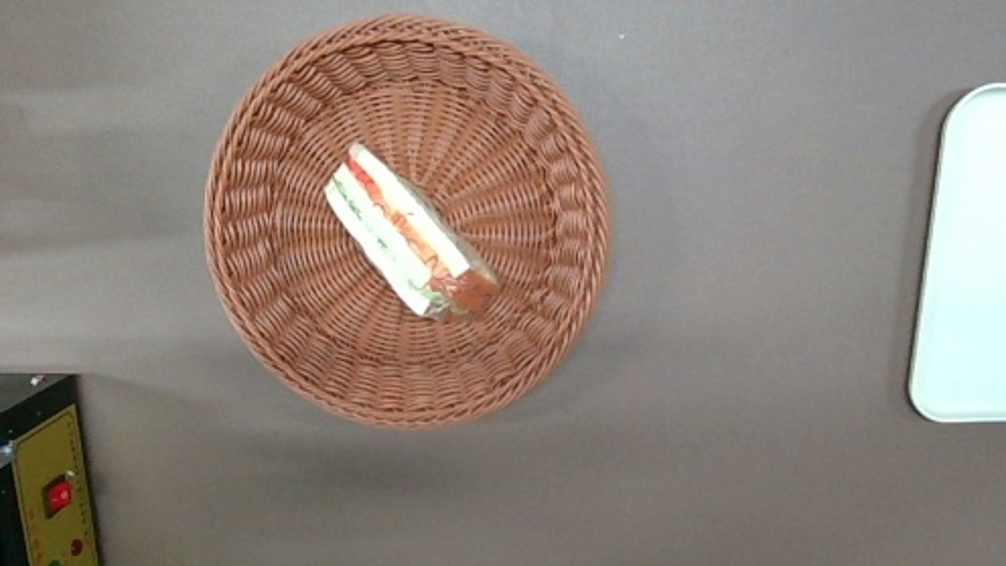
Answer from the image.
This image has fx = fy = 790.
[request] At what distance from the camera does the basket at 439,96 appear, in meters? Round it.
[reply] 0.58 m
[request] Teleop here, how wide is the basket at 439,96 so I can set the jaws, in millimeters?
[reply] 289 mm
